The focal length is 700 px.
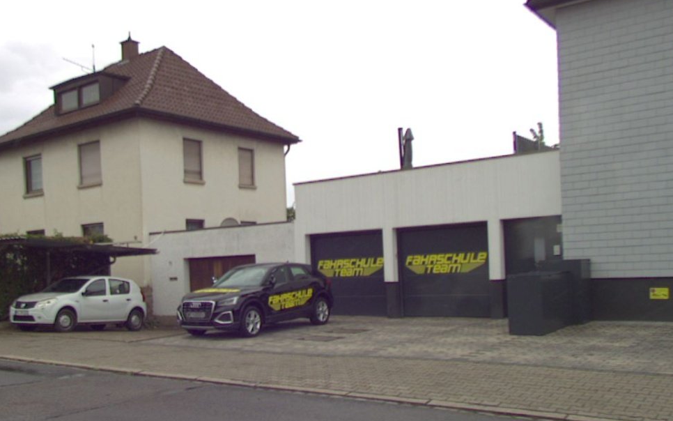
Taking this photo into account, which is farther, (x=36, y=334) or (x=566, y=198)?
(x=36, y=334)

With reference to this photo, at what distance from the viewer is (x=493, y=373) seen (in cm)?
929

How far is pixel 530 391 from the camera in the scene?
8.24 metres

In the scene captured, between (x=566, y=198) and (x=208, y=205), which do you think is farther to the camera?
(x=208, y=205)

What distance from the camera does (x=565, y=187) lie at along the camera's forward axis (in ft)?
50.0

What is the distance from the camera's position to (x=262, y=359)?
37.8 feet

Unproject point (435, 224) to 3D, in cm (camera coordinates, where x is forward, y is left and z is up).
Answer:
(1712, -233, -36)

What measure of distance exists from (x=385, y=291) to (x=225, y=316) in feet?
18.2

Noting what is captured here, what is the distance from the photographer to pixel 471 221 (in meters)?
16.7

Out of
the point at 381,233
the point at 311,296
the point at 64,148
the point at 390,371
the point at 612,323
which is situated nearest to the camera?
the point at 390,371

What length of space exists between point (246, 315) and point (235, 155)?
13437 mm

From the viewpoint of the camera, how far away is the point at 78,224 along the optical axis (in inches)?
952

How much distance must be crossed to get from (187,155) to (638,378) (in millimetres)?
18729

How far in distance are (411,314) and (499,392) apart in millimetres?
9558

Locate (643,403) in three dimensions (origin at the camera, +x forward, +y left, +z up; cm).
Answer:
(749, -313, -194)

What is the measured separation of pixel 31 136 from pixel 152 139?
5840mm

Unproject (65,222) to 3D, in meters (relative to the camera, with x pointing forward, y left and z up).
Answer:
(24.64, 9.95, -0.37)

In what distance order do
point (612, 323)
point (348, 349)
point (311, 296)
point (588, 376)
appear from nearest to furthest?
point (588, 376) → point (348, 349) → point (612, 323) → point (311, 296)

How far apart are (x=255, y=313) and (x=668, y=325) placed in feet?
25.7

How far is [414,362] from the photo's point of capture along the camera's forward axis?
10333 mm

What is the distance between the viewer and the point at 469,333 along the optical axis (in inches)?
541

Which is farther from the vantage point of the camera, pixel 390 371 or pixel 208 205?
pixel 208 205

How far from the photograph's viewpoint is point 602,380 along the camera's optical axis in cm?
864
